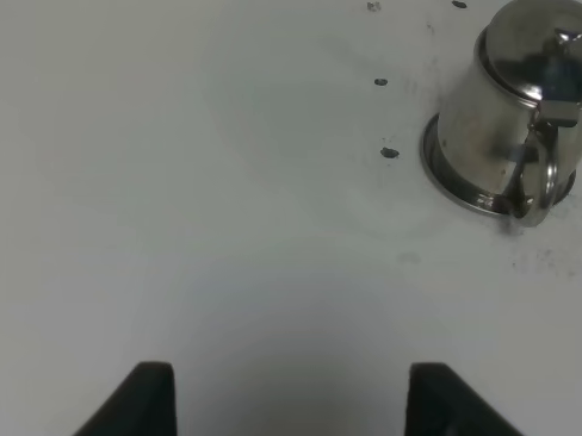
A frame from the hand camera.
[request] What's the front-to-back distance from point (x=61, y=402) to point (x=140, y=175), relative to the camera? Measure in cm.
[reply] about 8.5 cm
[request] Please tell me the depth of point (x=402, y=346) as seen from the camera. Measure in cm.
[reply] about 38.8 cm
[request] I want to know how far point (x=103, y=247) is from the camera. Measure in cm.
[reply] about 40.6 cm
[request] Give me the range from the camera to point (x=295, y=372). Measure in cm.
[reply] about 37.4 cm
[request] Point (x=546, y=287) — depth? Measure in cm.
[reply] about 41.7 cm
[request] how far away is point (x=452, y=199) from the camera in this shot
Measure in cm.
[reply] about 44.7 cm
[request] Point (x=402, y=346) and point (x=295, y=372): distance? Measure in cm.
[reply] about 6.0 cm
